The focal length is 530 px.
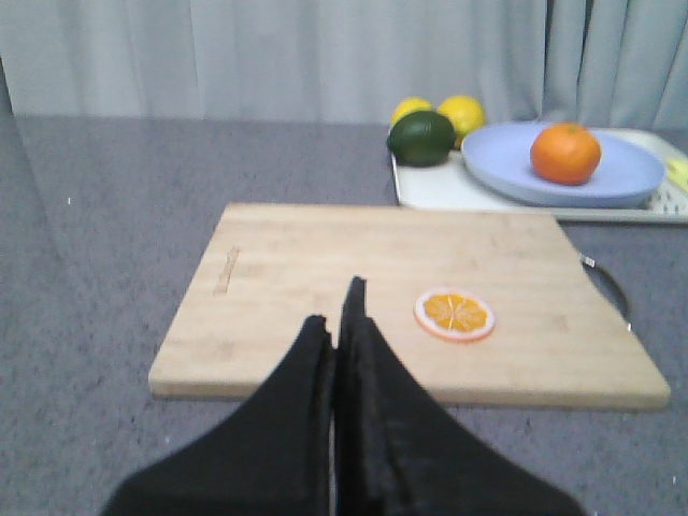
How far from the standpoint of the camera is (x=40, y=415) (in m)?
0.323

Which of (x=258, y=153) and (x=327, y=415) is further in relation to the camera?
(x=258, y=153)

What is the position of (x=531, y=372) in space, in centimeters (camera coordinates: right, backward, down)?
(12.0, -34.1, 8.9)

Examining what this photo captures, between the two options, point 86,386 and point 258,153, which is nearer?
point 86,386

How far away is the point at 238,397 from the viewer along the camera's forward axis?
1.112ft

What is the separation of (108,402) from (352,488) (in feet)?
0.984

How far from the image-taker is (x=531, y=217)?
0.529m

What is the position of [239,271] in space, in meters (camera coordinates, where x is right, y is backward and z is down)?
(-0.087, -0.435, 0.031)

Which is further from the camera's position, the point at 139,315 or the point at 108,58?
the point at 108,58

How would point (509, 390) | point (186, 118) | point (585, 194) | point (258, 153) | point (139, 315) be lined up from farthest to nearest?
point (186, 118)
point (258, 153)
point (585, 194)
point (139, 315)
point (509, 390)

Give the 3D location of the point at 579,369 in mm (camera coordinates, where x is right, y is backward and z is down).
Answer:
(152, -344, 88)

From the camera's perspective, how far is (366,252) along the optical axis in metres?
0.466

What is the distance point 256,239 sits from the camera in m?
0.481

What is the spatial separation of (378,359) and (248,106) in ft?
2.546

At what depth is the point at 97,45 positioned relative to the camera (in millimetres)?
779

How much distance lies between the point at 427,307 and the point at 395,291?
34 mm

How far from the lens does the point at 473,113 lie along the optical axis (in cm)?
70.1

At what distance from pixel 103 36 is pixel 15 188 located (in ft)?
0.944

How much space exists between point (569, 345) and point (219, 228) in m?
0.314

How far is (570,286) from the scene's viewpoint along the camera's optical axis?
1.391 ft

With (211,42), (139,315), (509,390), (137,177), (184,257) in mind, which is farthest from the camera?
(211,42)

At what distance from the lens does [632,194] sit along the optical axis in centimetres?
54.0

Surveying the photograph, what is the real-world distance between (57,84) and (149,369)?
2.076 ft
